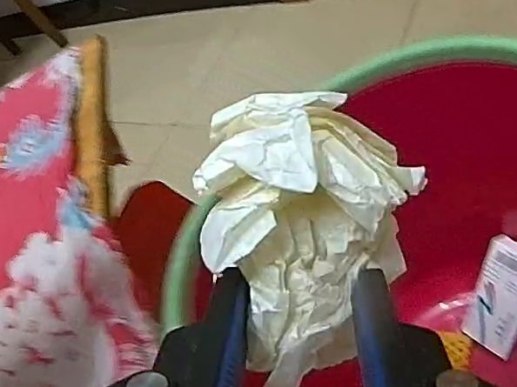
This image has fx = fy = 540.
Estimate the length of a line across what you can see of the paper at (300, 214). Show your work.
Actual size ≈ 6.8 cm
Opposite edges: (264, 372), (329, 92)
Apparent size = √((329 - 264)² + (372 - 92)²) = 287 px
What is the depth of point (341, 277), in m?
0.120
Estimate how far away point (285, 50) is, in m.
1.340
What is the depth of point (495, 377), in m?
0.389
